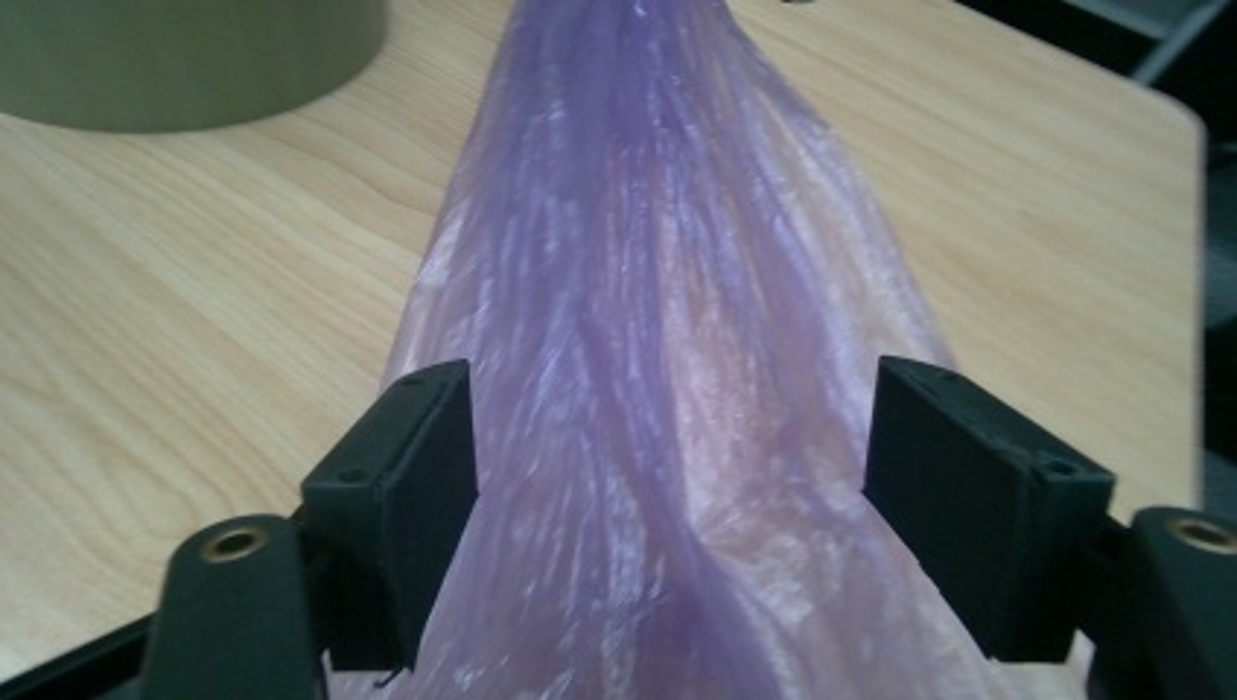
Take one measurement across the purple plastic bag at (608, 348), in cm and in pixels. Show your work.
Real span ≈ 18.4 cm
Edges: (398, 347), (944, 352)
Span in pixels = √((944 - 398)² + (352 - 347)²) = 546 px
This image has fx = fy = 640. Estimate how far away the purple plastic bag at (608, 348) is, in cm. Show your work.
Distance from the camera = focal length · real span / span in pixels = 640 · 18.4 / 546 = 21.6 cm
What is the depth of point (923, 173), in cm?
28.6
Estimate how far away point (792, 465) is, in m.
0.18
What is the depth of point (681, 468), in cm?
17.7
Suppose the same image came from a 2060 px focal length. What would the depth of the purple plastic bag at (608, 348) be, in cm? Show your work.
Distance from the camera = focal length · real span / span in pixels = 2060 · 18.4 / 546 = 69.4 cm
